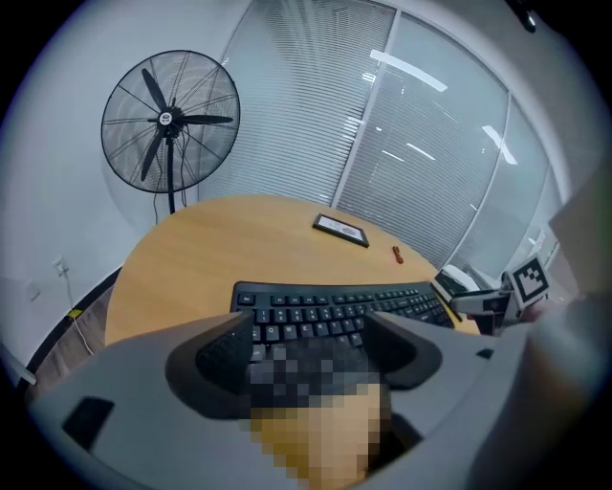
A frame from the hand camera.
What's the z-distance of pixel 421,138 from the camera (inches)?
The z-distance from the camera to pixel 421,138 is 22.7 in.

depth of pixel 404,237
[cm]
The range from the camera to pixel 404,237 is 87.3 cm.

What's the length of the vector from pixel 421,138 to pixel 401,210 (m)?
Between pixel 421,138 and pixel 401,210, the distance is 0.449 m.

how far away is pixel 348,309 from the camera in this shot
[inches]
Pixel 348,309 is at a depth of 7.3 in.

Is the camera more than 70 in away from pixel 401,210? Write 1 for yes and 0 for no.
0

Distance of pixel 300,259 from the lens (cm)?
The range from the camera to pixel 300,259 is 30.1 cm.

